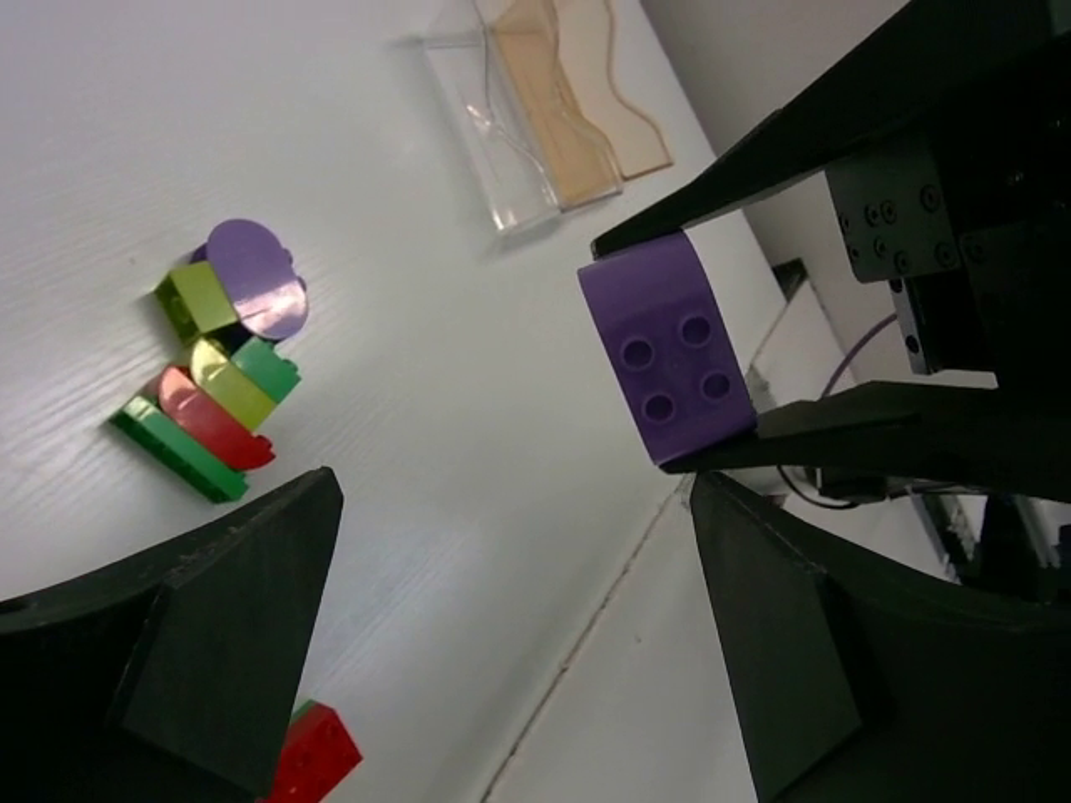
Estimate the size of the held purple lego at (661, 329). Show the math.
Actual size ≈ 5.9 cm
Opposite edges: (629, 248), (709, 445)
Apparent size = √((709 - 629)² + (445 - 248)²) = 213 px
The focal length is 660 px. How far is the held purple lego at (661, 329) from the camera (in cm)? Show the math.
Depth = focal length · actual size / apparent size = 660 · 5.9 / 213 = 18.3 cm
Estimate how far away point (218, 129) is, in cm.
35.5
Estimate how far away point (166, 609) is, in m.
0.08
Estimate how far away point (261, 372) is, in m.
0.32
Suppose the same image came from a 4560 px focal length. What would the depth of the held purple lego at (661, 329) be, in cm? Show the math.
Depth = focal length · actual size / apparent size = 4560 · 5.9 / 213 = 126.3 cm
